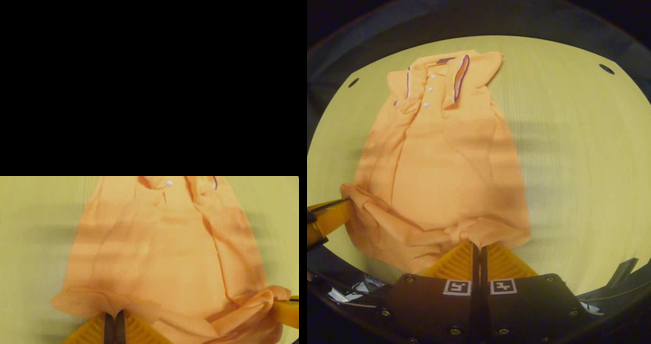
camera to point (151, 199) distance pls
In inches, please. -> 8.8
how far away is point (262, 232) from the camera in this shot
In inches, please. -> 11.0
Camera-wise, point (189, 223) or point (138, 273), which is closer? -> point (138, 273)
